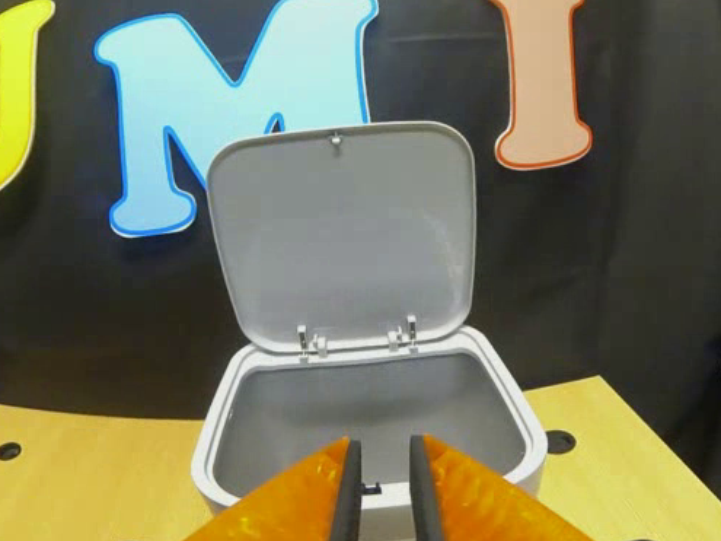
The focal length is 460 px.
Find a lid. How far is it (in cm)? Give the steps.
Position in the image: (341, 203)
Endpoints: (217, 250), (475, 224)
Size in pixels = √((475 − 217)² + (250 − 224)²) = 259 px
Actual size ≈ 19.2 cm
Depth = focal length × actual size / size in pixels = 460 × 19.2 / 259 = 34.1 cm
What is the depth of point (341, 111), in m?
0.498
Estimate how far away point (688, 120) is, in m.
0.541
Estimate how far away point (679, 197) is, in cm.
57.6
